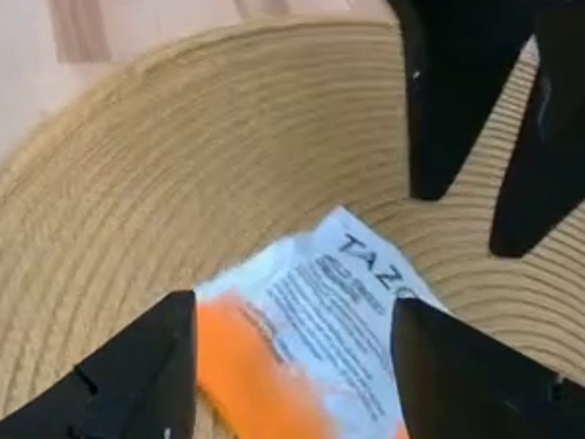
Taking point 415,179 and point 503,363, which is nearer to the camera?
point 503,363

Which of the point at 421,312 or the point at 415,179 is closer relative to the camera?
the point at 421,312

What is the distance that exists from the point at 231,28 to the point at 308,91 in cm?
4.0

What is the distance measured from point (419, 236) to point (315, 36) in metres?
0.098

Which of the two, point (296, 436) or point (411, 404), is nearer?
point (411, 404)

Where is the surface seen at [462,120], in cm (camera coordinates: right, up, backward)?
(5.4, 3.2, -20.8)

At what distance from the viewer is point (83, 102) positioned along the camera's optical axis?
202mm

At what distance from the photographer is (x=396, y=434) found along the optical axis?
0.171 m

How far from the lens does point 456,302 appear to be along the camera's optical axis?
207 mm

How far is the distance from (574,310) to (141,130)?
15.8 centimetres

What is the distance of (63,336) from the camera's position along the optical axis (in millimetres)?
158

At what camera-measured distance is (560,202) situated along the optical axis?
169mm

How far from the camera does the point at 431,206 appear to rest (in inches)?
9.00

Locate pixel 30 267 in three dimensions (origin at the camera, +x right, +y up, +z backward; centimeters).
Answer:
(-7.0, -1.3, -16.5)

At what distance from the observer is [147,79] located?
217mm

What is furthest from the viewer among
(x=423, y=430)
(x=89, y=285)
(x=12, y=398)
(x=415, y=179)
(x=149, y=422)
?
(x=415, y=179)

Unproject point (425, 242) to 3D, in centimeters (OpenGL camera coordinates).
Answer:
(4.4, -0.8, -21.8)

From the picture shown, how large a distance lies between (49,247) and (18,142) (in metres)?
0.039

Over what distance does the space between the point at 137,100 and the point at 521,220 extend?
0.410 feet

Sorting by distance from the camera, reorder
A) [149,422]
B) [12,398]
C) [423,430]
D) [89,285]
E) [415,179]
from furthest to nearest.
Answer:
[415,179], [89,285], [12,398], [423,430], [149,422]

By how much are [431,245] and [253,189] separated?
63 millimetres

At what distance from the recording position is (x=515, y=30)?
0.677 ft

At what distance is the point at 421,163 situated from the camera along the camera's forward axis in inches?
8.20
